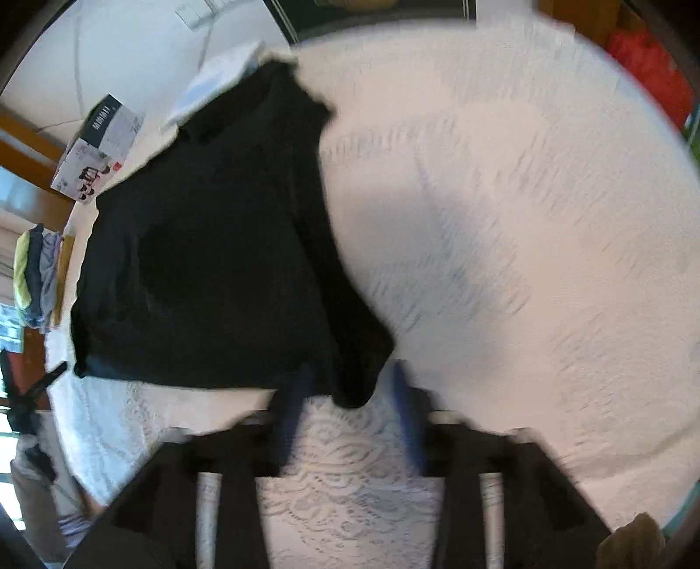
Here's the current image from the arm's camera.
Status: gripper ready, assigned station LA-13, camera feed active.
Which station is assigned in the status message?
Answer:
LA-13
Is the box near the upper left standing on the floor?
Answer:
No, the box is on the table, at its edge.
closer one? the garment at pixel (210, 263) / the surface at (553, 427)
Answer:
Looks like the surface at (553, 427).
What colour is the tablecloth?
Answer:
White
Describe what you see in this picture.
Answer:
A gripper is held over a table with a patterned cloth, where a dark piece of clothing is laid out near a small box, with a stack of folded fabric off to the left.
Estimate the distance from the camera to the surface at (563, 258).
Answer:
Somewhere near 11.4 cm.
